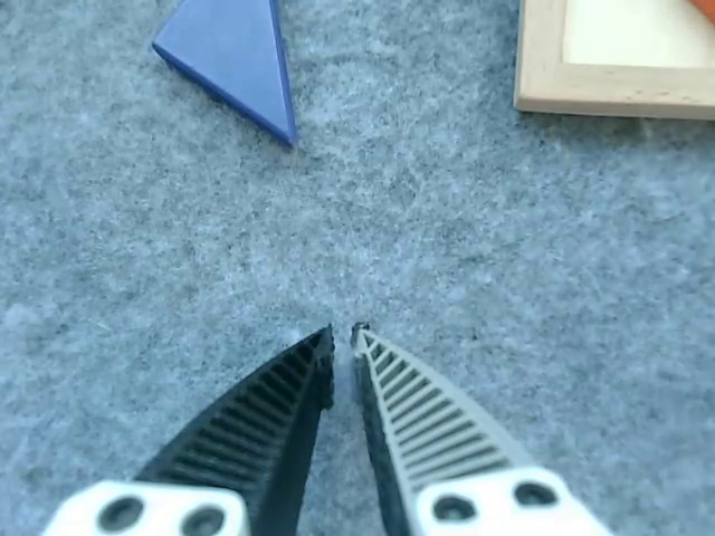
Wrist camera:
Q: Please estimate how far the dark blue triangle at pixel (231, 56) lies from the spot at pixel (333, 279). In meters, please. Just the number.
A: 0.063
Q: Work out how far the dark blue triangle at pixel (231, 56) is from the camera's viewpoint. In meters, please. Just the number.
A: 0.130
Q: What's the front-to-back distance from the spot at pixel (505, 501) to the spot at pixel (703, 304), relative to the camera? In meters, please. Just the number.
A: 0.049
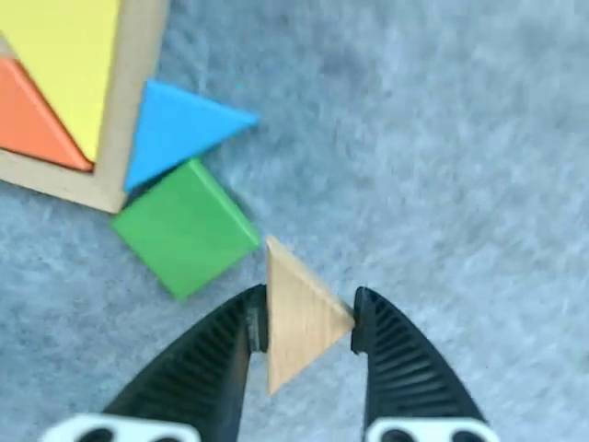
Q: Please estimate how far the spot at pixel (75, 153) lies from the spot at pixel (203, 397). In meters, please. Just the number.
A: 0.087
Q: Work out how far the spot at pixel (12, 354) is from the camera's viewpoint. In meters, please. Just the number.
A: 0.157
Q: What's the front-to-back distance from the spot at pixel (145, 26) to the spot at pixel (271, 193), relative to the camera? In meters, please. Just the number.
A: 0.026
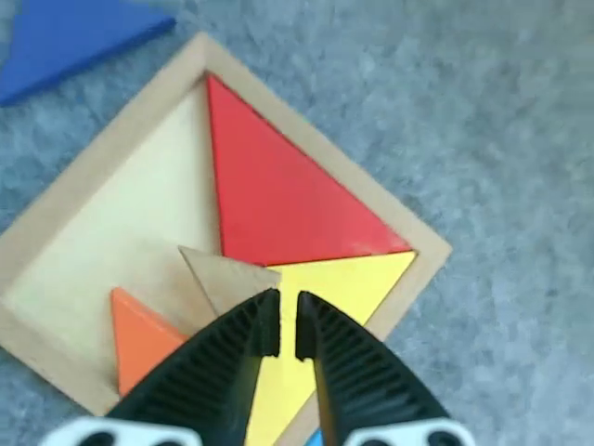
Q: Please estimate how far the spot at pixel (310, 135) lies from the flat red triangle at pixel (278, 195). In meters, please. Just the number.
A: 0.025
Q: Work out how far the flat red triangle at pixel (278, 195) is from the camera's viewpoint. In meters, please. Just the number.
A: 0.146
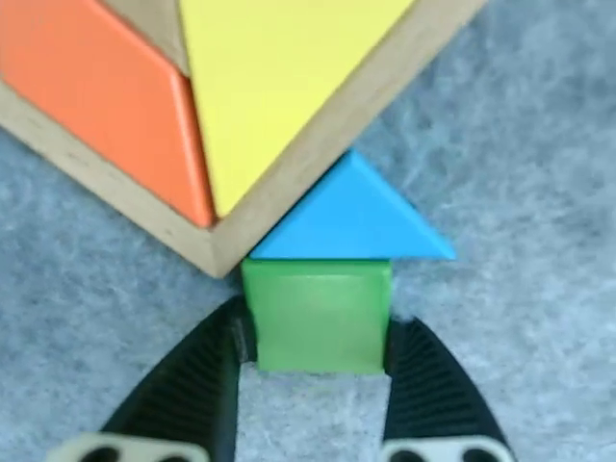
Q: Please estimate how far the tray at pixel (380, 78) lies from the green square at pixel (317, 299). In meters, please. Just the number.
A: 0.054
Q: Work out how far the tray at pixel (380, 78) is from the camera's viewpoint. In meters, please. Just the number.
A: 0.083
